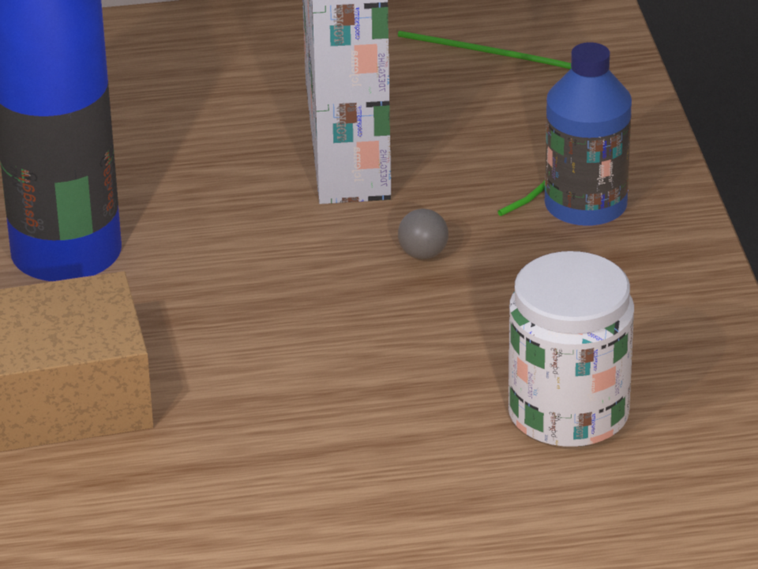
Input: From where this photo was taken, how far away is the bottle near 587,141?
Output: 2.33 meters
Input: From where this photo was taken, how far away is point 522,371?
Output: 2.14 meters
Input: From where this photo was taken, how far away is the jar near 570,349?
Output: 2.10 meters
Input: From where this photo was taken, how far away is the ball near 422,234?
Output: 2.32 meters
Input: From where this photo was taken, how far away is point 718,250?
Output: 2.35 meters
